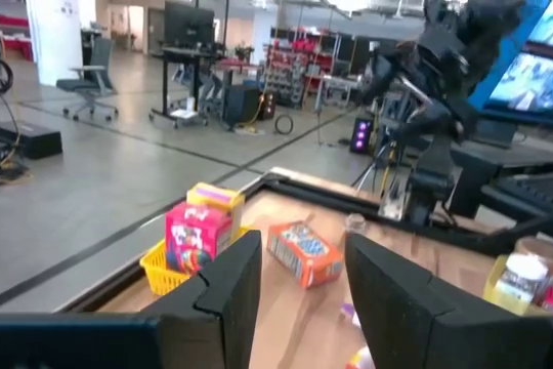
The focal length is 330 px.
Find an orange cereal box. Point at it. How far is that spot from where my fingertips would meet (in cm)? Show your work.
Where the fingertips would meet: at (305, 245), depth ~ 11.0 cm
Orange cereal box: at (310, 257), depth ~ 47.7 cm
Ahead = object depth - fingertip depth = 47.7 - 11.0 = 36.7 cm
Right of the fingertips ~ 4.2 cm
Down from the fingertips ~ 8.2 cm
Straight-line distance = sqrt(ahead**2 + right**2 + down**2) = sqrt(36.7**2 + 4.2**2 + 8.2**2) = 37.8 cm
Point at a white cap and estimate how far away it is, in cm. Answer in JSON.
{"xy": [524, 265], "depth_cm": 44.4}
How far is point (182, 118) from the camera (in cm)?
357.2
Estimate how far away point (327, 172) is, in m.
2.939
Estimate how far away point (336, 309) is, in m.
0.429
